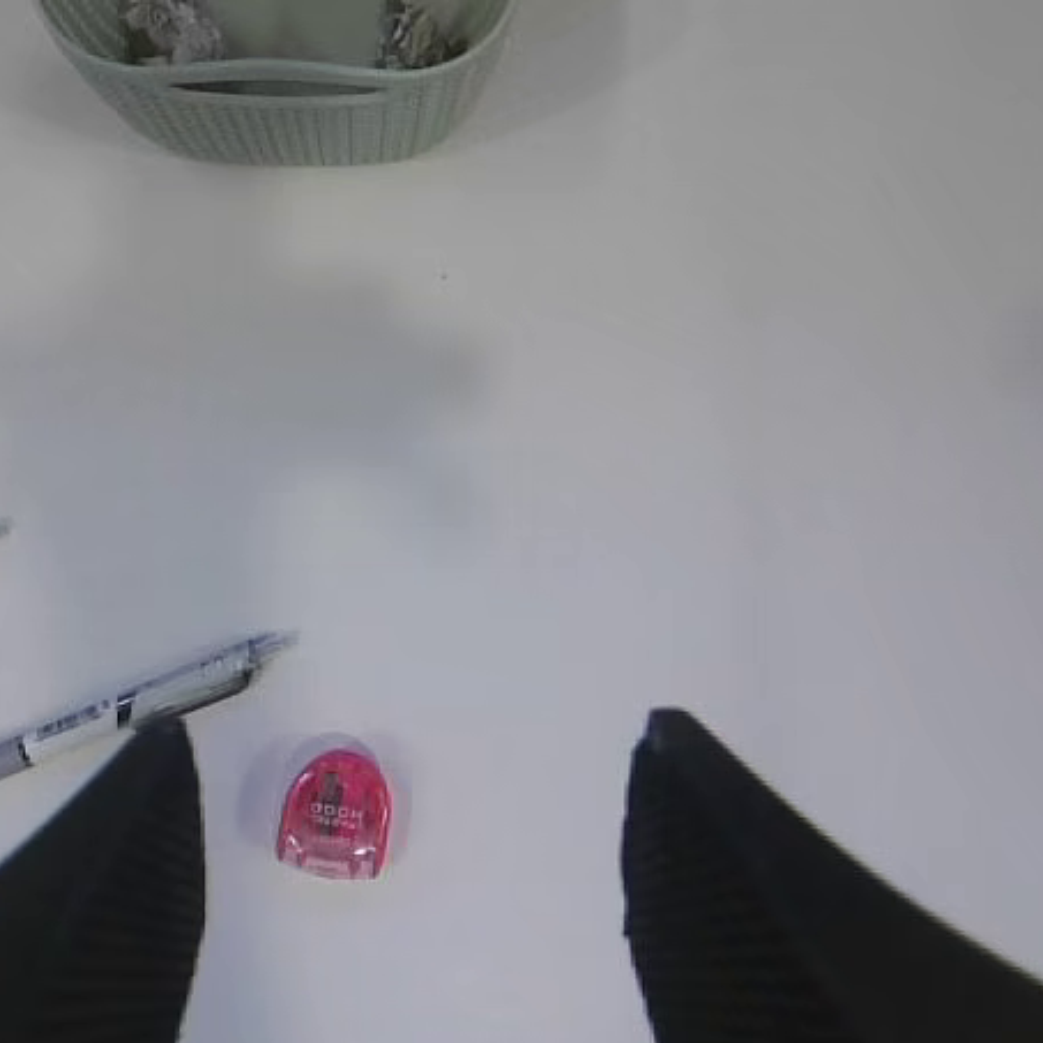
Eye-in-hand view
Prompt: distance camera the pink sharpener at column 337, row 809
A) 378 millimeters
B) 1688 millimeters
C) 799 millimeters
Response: A)

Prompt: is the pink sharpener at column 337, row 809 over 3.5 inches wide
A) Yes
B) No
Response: B)

